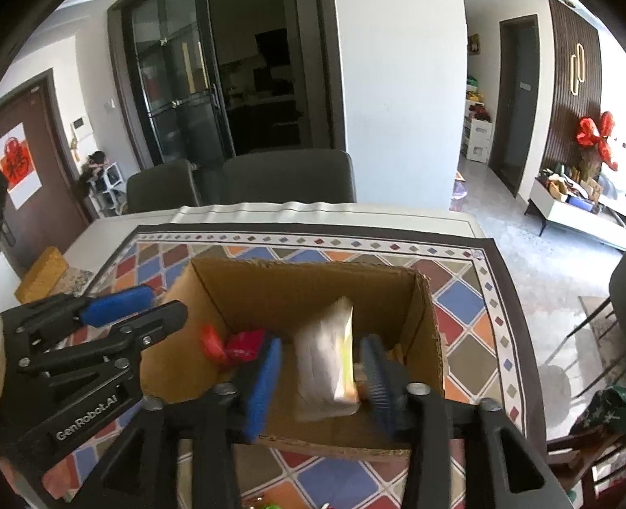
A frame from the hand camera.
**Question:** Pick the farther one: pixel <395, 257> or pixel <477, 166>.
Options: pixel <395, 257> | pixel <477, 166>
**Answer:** pixel <477, 166>

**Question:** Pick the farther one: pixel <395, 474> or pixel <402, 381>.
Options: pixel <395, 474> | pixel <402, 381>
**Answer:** pixel <395, 474>

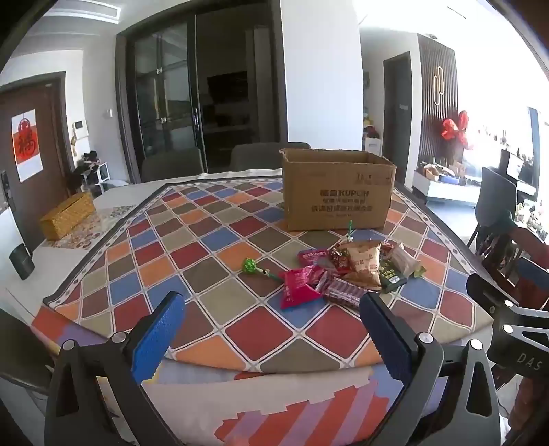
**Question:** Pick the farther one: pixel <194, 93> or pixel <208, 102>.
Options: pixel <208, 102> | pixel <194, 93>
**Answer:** pixel <208, 102>

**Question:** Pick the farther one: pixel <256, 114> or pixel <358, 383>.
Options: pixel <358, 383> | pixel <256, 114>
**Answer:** pixel <256, 114>

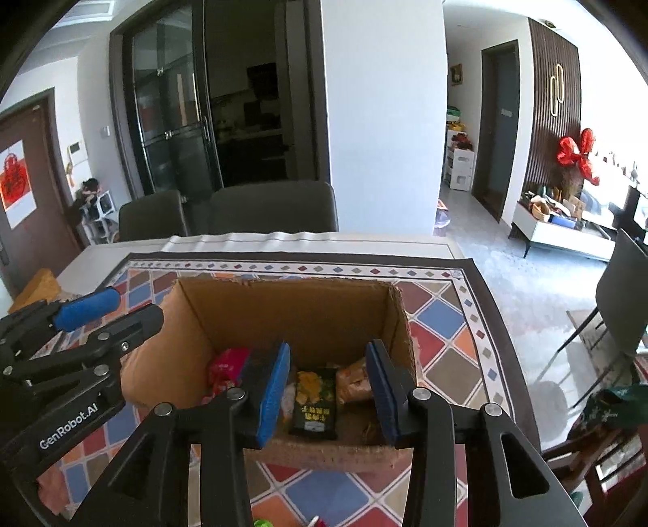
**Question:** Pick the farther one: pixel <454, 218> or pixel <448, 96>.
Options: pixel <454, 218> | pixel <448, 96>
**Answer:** pixel <448, 96>

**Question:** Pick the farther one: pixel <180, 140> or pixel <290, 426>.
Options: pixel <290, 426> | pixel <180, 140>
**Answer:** pixel <180, 140>

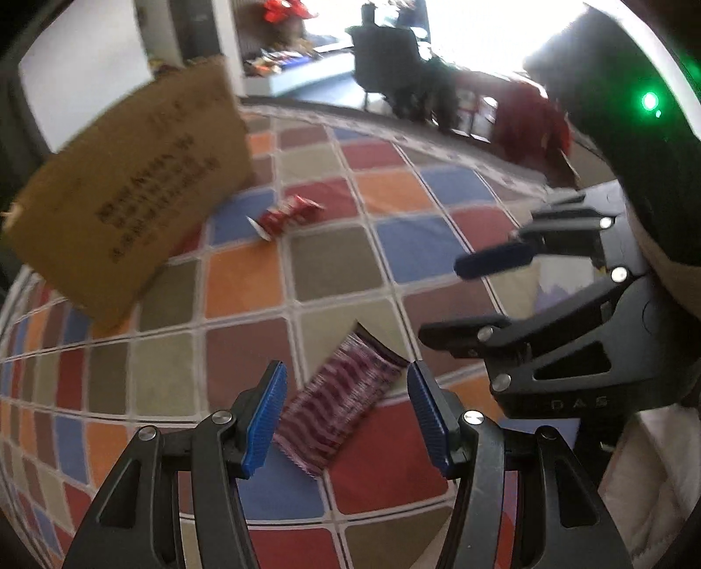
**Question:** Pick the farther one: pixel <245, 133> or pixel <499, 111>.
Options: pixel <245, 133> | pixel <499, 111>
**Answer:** pixel <499, 111>

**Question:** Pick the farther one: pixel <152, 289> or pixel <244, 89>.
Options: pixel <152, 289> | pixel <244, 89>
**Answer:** pixel <244, 89>

